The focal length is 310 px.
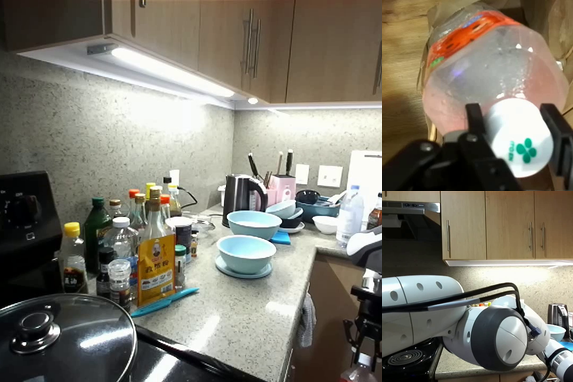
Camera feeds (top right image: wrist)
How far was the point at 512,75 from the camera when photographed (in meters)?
0.178

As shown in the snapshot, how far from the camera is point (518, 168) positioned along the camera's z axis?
0.477 feet

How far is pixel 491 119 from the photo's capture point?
0.503 feet

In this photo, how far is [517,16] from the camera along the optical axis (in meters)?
0.658

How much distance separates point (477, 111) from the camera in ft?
0.515

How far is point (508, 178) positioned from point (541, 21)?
0.426 metres

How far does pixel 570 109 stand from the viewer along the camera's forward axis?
22.37 inches

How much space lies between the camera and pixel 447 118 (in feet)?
0.627

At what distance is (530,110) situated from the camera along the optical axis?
0.507 feet

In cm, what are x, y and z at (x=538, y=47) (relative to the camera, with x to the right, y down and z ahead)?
(3.6, -2.8, 18.9)

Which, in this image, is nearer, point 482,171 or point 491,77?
point 482,171

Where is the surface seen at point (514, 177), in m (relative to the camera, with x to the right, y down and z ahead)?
(0.011, 0.025, 0.096)

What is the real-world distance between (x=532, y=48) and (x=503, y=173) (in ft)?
0.344

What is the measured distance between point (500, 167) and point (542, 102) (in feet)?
0.291

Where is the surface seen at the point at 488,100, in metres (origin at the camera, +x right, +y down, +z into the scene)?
(0.006, 0.003, 0.176)

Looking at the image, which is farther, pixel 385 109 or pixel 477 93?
pixel 385 109

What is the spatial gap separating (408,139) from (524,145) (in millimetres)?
728

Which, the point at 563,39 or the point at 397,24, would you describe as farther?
the point at 397,24

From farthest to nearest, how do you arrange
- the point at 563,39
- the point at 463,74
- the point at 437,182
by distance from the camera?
the point at 563,39 → the point at 463,74 → the point at 437,182

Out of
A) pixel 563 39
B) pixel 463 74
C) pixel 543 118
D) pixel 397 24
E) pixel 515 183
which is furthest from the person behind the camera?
pixel 397 24

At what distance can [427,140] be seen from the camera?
12.2 centimetres

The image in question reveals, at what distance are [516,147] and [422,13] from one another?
34.14 inches

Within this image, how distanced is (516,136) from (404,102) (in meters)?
0.753
